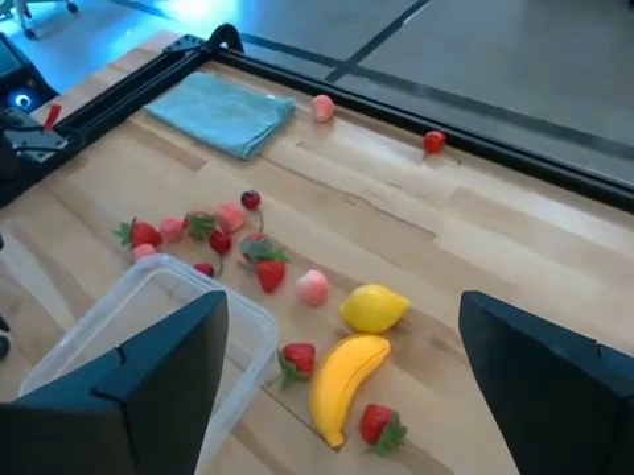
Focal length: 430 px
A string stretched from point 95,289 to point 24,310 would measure 8.5 centimetres.
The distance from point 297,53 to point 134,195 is 211.0 centimetres.
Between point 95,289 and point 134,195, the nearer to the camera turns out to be point 95,289.
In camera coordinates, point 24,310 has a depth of 48.3 centimetres.
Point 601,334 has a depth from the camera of 37.1 centimetres.
